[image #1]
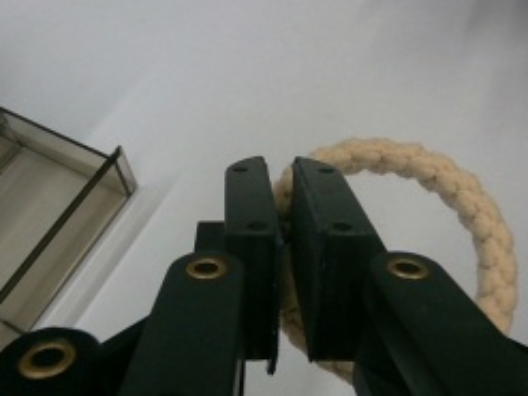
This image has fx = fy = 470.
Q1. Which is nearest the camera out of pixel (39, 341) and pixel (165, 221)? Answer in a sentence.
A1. Of pixel (39, 341) and pixel (165, 221), the shallower in depth is pixel (39, 341).

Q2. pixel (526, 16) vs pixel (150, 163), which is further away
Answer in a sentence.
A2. Checking pixel (526, 16) against pixel (150, 163), the farther from the camera turns out to be pixel (526, 16).

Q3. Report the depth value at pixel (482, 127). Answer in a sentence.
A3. Pixel (482, 127) has a depth from the camera of 22.8 centimetres.

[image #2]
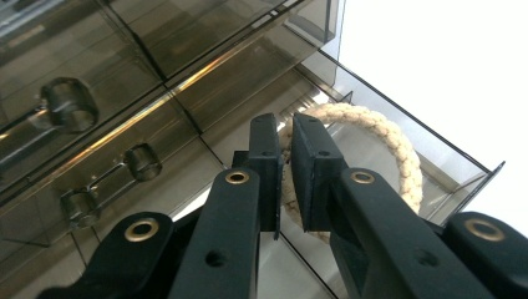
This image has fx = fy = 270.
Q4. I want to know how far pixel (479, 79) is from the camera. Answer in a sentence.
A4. From the lens, pixel (479, 79) is about 15.3 centimetres away.

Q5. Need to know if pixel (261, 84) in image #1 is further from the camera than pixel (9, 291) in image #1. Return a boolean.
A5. true

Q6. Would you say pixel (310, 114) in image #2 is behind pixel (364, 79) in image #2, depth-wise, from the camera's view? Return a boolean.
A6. false

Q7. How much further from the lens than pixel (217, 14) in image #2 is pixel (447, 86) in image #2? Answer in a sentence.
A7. Measured from the camera, pixel (447, 86) in image #2 sits behind pixel (217, 14) in image #2 by 7.3 centimetres.

